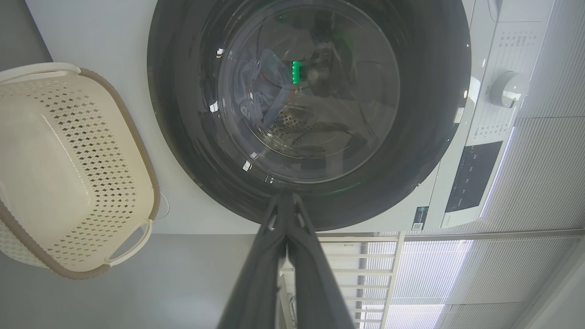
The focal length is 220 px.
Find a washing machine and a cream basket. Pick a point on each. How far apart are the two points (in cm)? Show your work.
Washing machine: at (323, 98), depth ≈ 42.8 cm
Cream basket: at (80, 188), depth ≈ 44.6 cm
Gap in the image plane ≈ 53.8 cm
Depth gap = 44.6 − 42.8 = 1.8 cm
Total distance = √(gap in the image plane² + depth gap²) = √(53.8² + 1.8²) = 53.8 cm
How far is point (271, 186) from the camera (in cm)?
44.3
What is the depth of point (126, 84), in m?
0.385
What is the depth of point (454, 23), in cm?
28.1
